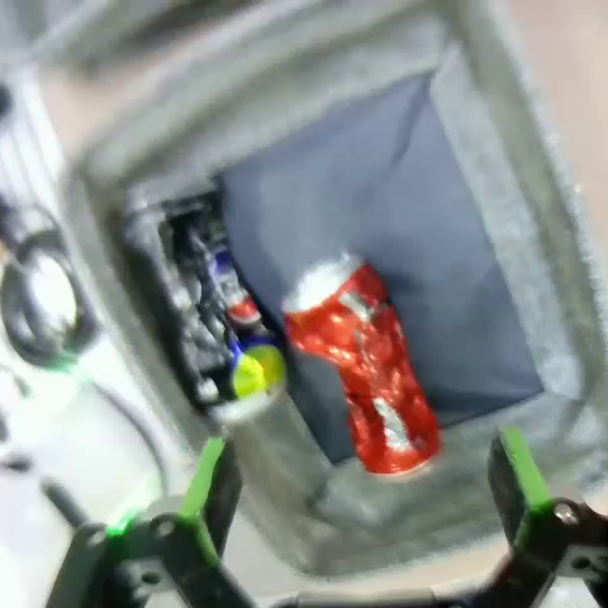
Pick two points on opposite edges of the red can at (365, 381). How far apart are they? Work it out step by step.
True span ≈ 12.7 cm
Edge pixels: (315, 265), (405, 473)
Span in pixels = √((405 - 315)² + (473 - 265)²) = 227 px
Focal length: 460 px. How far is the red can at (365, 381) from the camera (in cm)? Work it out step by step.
Depth = focal length · true span / span in pixels = 460 · 12.7 / 227 = 25.7 cm
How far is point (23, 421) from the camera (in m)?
0.39
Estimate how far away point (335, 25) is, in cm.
17.6
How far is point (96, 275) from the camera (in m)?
0.20
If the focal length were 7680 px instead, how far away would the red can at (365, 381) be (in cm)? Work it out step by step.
Depth = focal length · true span / span in pixels = 7680 · 12.7 / 227 = 429.7 cm
